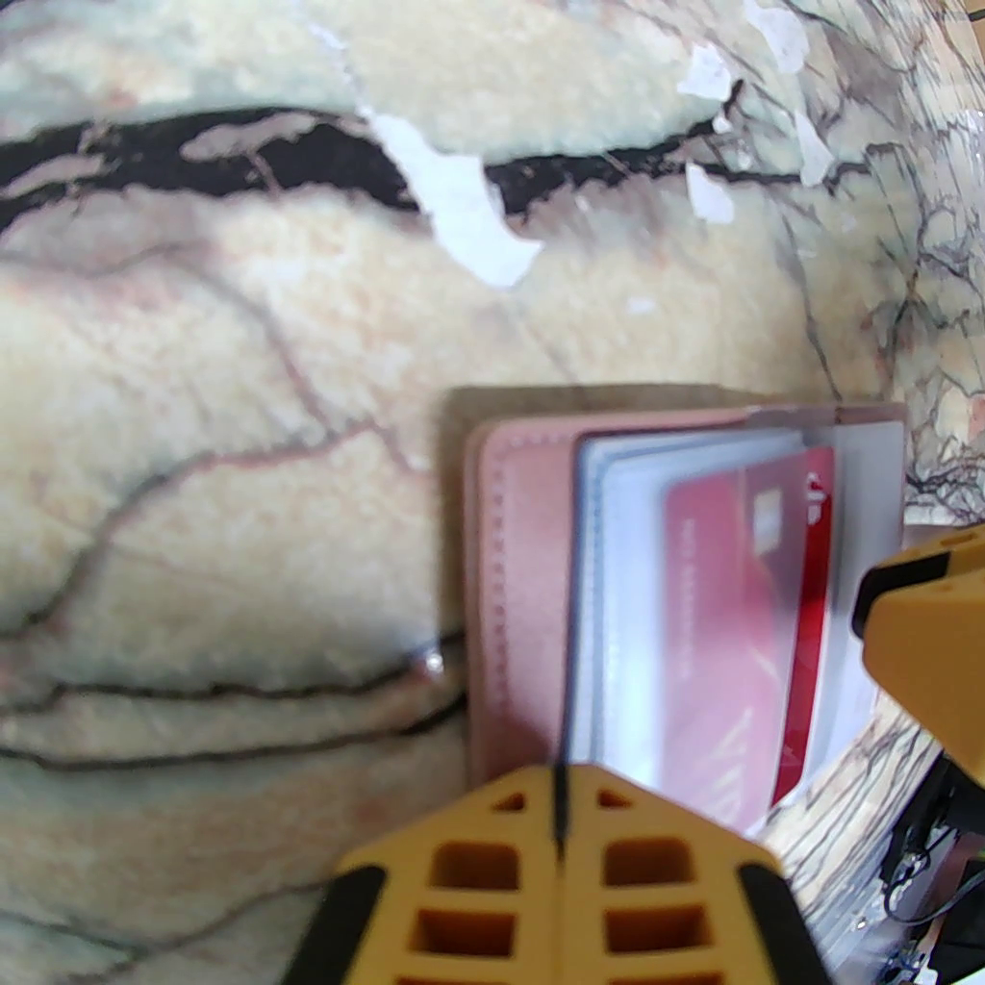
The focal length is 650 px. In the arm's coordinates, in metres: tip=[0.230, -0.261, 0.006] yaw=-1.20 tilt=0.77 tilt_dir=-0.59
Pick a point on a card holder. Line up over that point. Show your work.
Card holder: at (511, 576)
Going straight down, the gripper lands at: (516, 764)
Offset right in the picture ≈ -0.005 m
Offset up in the picture ≈ 0.033 m
Picture right, in the arm's axes = (cos(yaw), sin(yaw)) = (cos(-1.20), sin(-1.20)) = (0.362, -0.932)
Picture up, in the arm's axes = (-sin(yaw), cos(yaw)) = (0.932, 0.362)
Move = offset right · picture right + offset up · picture up = -0.005 · (0.362, -0.932) + 0.033 · (0.932, 0.362) = (0.029, 0.017) m
New position = tip + move = (0.230, -0.261) + (0.029, 0.017) = (0.259, -0.244) m
Distance to move = √(0.029² + 0.017²) = 0.034 m
Already lined up (within 0.02 m)? 0.034 ≥ 0.02, so no
